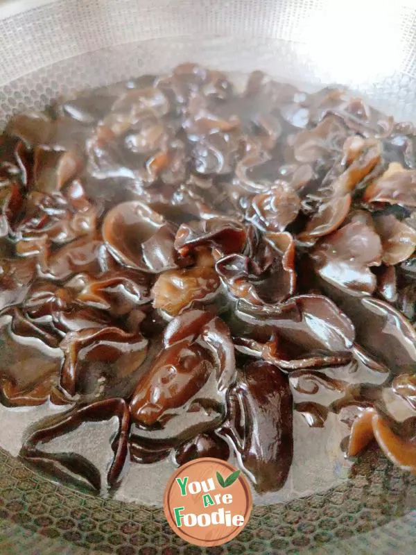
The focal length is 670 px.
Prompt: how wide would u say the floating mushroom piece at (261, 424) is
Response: 26 millimetres

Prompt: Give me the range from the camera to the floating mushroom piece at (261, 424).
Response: 248 millimetres

